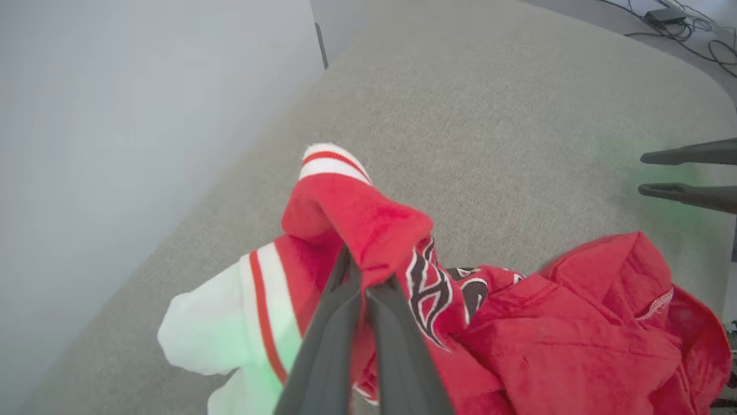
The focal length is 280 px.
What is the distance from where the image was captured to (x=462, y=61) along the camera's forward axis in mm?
373

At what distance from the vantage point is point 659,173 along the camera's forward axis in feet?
0.934

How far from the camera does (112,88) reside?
12.21 inches

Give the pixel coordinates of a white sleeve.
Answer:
(218,328)

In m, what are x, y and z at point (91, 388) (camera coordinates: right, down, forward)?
(-0.233, 0.160, 0.221)

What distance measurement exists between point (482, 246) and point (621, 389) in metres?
0.127

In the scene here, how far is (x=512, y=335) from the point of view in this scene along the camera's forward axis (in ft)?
0.577

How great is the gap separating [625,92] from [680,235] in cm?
18.3

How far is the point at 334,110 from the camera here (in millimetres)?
349

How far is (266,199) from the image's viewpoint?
0.958 feet

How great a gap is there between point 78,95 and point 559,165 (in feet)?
1.684

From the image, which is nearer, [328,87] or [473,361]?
[473,361]

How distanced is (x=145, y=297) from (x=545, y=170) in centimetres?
40.8

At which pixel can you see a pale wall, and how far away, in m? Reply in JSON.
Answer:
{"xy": [115, 115], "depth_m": 0.325}

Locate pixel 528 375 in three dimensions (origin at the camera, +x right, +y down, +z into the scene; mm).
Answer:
(99, 108, 167)

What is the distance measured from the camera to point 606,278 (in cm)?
22.0

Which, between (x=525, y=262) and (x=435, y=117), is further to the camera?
(x=435, y=117)

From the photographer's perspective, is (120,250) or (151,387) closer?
(151,387)

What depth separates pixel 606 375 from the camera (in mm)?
170
